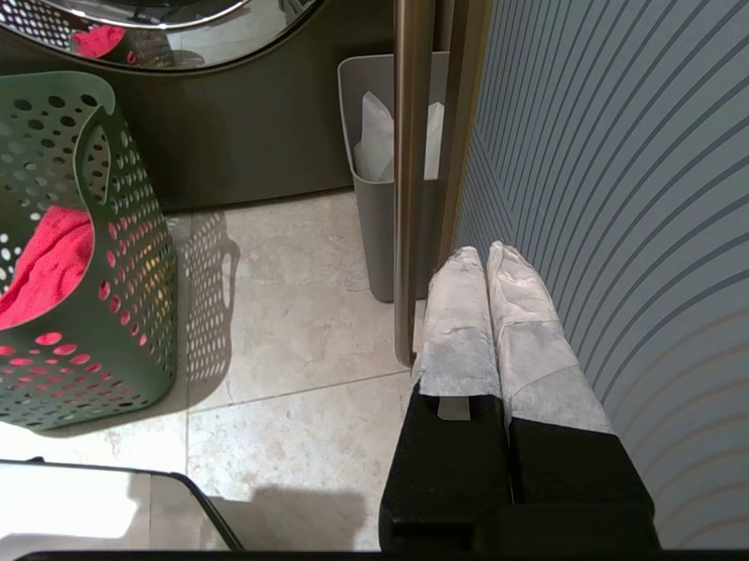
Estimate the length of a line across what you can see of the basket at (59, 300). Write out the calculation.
Physical span ~ 47.3 cm
Opposite edges: (59, 72), (59, 428)
Apparent span = 428 - 72 = 356 px
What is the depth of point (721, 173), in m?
0.19
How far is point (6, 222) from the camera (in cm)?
74.5
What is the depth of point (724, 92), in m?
0.18
